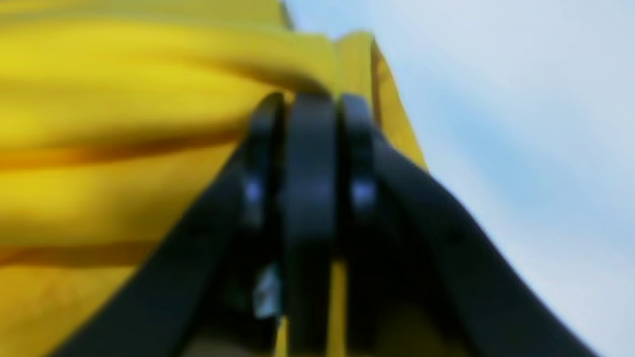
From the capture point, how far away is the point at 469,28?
0.624 feet

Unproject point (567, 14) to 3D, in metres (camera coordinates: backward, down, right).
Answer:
(-0.187, -0.051, 0.078)

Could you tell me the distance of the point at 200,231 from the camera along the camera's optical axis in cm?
8.5

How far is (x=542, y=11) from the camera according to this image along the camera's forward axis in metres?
0.188

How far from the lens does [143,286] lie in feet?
0.242

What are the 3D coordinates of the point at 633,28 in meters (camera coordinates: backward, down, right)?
(-0.184, -0.046, 0.097)

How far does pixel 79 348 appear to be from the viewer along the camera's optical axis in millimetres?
64

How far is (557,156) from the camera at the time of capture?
185 millimetres

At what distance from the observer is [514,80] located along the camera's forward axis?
18.8 cm

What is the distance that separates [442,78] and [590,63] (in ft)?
0.149

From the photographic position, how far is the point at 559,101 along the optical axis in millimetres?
186

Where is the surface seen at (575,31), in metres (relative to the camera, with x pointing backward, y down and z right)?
(-0.186, -0.045, 0.080)

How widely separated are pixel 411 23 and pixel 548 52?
0.043 m

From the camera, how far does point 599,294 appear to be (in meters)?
0.180
